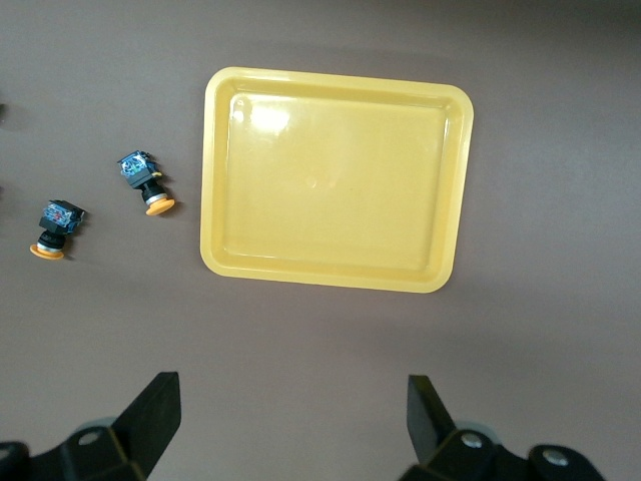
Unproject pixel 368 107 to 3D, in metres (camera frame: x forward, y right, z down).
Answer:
(0.501, 0.058, -0.174)

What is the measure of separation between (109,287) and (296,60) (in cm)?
40.4

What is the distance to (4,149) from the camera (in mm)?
518

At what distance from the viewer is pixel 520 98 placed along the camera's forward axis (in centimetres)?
49.5

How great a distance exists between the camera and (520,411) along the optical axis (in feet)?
1.849

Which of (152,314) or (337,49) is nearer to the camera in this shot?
(337,49)

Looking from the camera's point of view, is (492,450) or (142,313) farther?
(142,313)

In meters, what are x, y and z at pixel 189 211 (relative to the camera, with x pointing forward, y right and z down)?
(0.529, -0.182, -0.041)

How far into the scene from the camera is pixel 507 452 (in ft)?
0.354

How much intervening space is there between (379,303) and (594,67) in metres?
0.410

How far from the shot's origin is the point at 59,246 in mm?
516

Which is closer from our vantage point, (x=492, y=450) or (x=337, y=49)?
(x=492, y=450)

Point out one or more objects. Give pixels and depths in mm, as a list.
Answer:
- yellow tray (211,180): 495 mm

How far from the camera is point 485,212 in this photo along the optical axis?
0.520 metres

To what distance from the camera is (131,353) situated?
1.847ft

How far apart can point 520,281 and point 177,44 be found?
554 millimetres

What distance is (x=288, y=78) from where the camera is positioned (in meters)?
0.470

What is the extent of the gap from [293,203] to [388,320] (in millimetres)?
209
